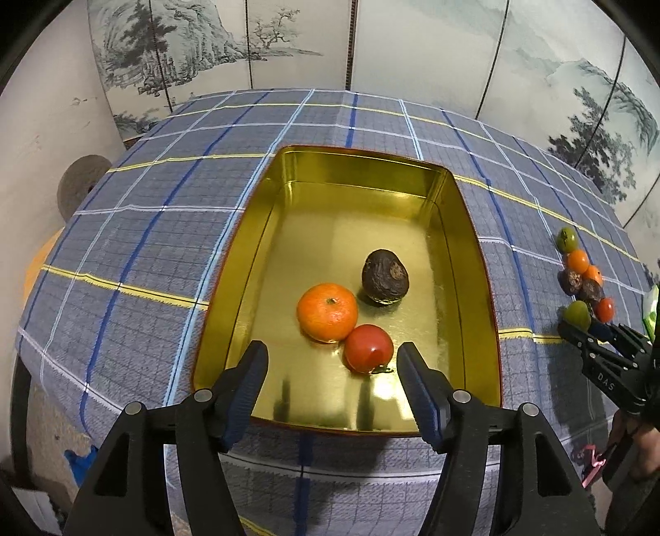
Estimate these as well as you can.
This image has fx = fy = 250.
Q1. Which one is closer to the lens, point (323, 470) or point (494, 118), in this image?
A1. Point (323, 470) is nearer the lens.

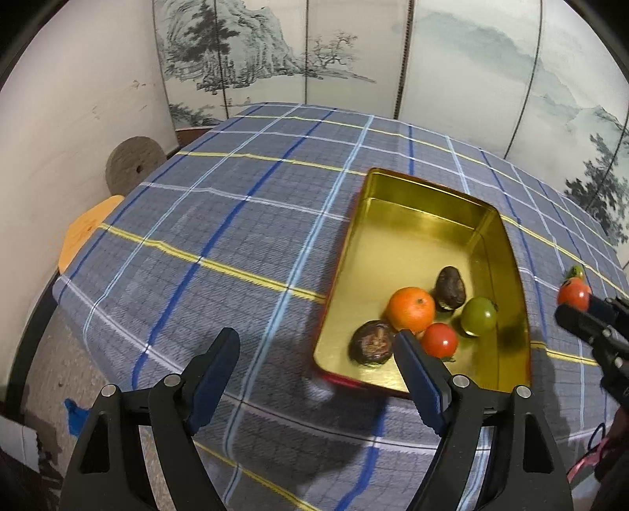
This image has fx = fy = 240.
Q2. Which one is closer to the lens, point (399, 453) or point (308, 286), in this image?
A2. Point (399, 453) is nearer the lens.

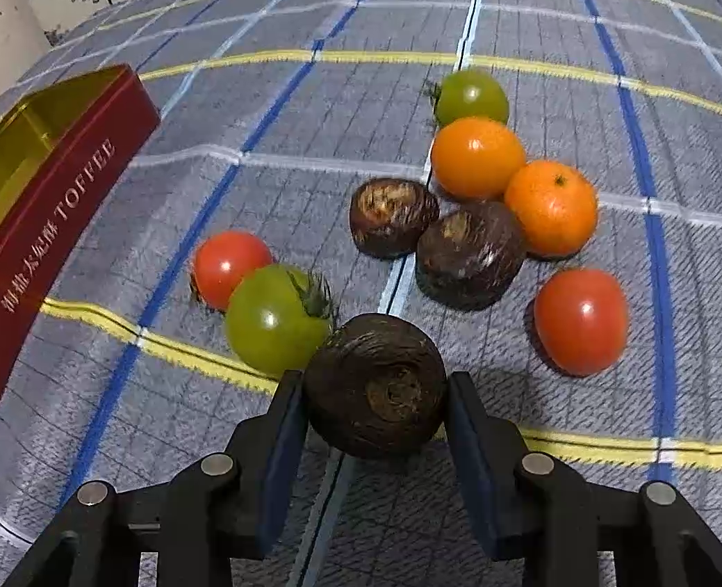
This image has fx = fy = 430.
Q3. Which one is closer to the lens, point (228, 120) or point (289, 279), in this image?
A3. Point (289, 279) is nearer the lens.

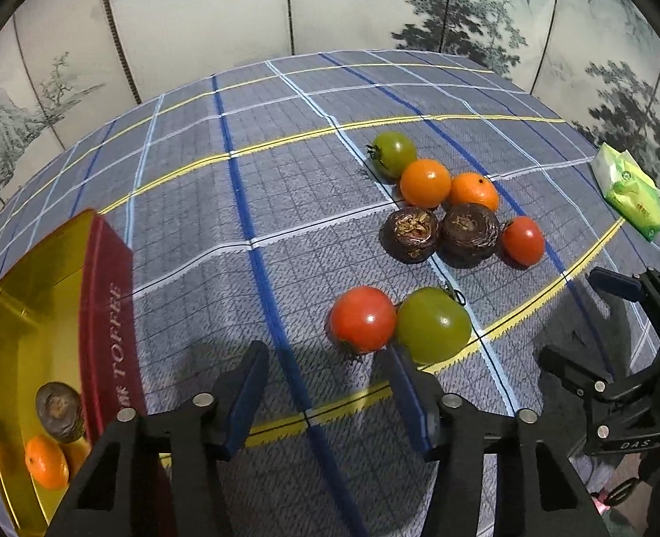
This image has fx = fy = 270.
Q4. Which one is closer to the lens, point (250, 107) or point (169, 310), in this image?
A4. Point (169, 310) is nearer the lens.

